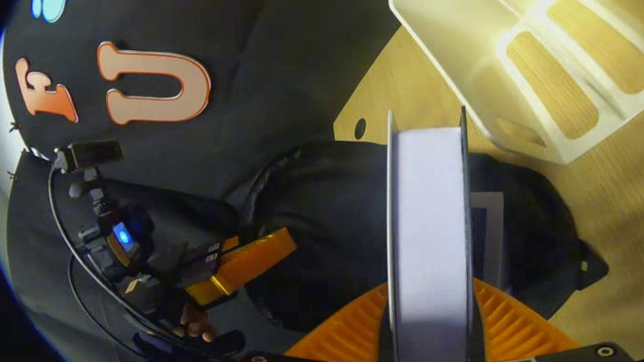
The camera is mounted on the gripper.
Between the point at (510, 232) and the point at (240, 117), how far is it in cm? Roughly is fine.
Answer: approx. 76 centimetres
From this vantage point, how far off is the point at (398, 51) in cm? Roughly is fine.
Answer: approx. 60 centimetres
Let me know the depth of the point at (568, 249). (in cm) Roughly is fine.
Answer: approx. 20 centimetres
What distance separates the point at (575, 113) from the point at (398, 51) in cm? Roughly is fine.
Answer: approx. 46 centimetres
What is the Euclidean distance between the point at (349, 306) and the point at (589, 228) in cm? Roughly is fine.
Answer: approx. 26 centimetres
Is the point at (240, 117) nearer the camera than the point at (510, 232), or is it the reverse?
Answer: the point at (510, 232)
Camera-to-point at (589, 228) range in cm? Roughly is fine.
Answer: approx. 21 centimetres
